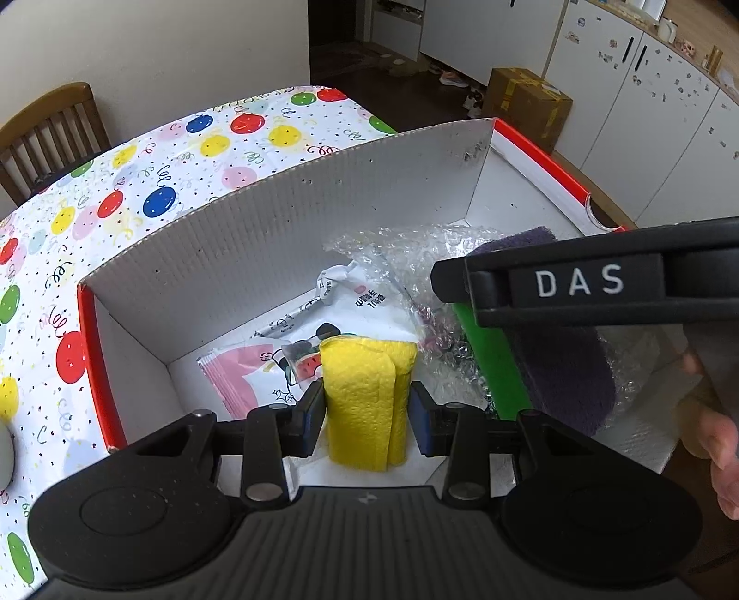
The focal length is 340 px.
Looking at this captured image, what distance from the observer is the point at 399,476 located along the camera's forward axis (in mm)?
184

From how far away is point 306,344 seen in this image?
19.0 cm

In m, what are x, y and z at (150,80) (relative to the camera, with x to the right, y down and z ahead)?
(-0.658, -0.692, 0.727)

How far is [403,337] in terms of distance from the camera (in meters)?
0.179

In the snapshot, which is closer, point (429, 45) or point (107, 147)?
point (107, 147)

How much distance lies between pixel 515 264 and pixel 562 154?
6.297ft

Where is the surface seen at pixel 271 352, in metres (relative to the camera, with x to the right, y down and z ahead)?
(-0.053, 0.025, 0.188)

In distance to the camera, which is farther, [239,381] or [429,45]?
[429,45]

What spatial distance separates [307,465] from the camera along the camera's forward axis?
184 mm

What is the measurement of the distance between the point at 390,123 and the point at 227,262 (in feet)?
5.842

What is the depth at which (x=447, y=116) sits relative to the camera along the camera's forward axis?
175.7 centimetres

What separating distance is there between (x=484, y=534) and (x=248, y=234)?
17.2 centimetres

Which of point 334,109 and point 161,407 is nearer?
point 161,407

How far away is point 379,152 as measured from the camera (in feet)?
0.602

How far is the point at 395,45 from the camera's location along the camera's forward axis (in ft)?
6.824

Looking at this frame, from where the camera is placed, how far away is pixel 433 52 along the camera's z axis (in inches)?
72.85

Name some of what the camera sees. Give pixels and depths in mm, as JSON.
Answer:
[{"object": "folded yellow cloth", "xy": [367, 397], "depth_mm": 140}, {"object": "box", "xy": [287, 222], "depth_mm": 186}]

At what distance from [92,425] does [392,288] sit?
239 mm
